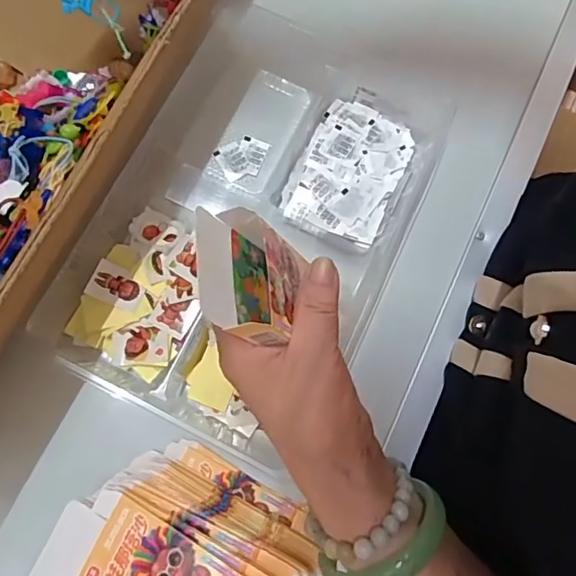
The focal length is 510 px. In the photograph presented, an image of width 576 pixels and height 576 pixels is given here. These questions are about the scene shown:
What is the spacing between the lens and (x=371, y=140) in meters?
0.426

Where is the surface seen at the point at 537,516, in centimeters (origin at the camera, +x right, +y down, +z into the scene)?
(15.6, 14.3, 34.3)

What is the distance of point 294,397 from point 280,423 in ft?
0.050

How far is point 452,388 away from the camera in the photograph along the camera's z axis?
398 millimetres

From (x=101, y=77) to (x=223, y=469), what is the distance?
325mm

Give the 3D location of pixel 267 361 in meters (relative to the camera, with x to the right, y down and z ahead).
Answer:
(-0.011, 0.037, 0.266)

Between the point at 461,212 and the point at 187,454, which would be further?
the point at 461,212

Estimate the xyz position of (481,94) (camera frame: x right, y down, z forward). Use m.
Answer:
(0.170, -0.171, 0.450)

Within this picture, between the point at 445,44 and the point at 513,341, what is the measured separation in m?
0.277

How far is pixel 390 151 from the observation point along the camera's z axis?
1.399 feet

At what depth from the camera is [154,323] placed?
0.376 meters

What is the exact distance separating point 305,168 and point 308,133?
31 millimetres

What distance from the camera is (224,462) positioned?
14.99 inches

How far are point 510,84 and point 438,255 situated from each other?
163mm

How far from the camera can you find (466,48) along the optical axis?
1.519ft

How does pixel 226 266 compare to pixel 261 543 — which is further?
pixel 261 543

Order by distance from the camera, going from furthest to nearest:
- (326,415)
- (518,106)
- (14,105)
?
(518,106) → (14,105) → (326,415)

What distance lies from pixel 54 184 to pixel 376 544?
27.7 cm

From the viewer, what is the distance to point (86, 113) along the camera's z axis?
358 mm

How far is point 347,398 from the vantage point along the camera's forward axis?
0.260m

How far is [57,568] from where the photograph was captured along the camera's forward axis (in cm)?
32.5

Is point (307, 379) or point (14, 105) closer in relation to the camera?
point (307, 379)

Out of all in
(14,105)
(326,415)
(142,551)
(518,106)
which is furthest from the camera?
(518,106)
